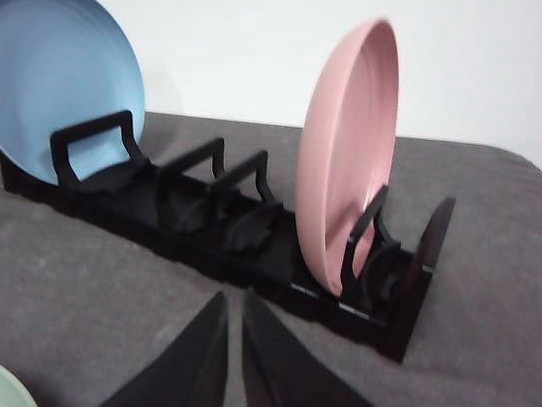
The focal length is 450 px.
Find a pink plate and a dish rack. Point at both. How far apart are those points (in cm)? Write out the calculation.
Pink plate: at (347, 142), depth ≈ 36.5 cm
Dish rack: at (237, 238), depth ≈ 37.5 cm
Gap in the image plane ≈ 12.0 cm
Depth gap = 37.5 − 36.5 = 1.0 cm
Distance = √(gap in the image plane² + depth gap²) = √(12.0² + 1.0²) = 12.0 cm
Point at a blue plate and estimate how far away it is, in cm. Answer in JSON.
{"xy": [54, 66], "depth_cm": 45.2}
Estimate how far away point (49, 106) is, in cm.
44.7
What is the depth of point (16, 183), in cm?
44.6
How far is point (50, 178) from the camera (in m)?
0.421
